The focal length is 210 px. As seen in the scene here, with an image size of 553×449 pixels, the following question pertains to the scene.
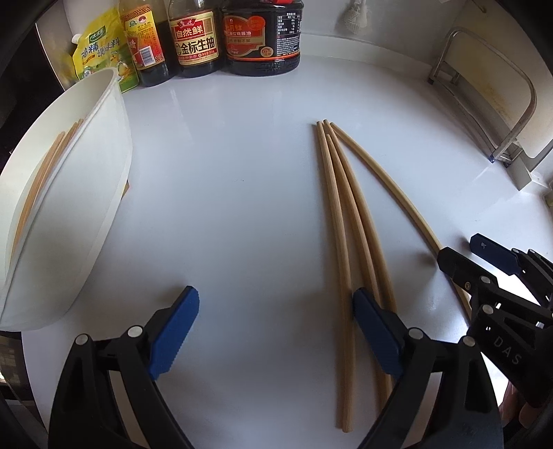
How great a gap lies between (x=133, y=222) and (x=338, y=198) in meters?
0.15

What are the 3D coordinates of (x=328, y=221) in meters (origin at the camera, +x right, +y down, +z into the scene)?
(0.034, -0.006, 0.136)

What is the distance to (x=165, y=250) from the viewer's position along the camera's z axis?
5.00 inches

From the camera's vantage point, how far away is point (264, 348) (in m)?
0.11

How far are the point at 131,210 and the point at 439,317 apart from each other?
24.7cm

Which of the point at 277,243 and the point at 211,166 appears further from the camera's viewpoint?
the point at 211,166

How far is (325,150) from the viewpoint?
0.16m

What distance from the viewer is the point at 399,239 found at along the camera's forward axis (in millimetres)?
132

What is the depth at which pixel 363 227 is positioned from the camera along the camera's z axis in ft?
0.44

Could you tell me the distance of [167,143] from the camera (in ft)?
0.55

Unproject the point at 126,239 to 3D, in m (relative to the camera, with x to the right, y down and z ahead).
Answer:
(-0.112, 0.006, 0.129)

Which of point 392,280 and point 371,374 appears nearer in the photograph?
point 371,374

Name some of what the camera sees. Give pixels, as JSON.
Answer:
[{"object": "yellow pouch", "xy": [100, 51]}, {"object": "white container", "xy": [69, 193]}]

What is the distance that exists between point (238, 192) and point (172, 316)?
0.09 metres

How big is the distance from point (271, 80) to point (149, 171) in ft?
0.58

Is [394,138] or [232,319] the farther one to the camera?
[394,138]

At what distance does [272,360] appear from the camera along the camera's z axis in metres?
0.10

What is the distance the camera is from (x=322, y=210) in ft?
0.46
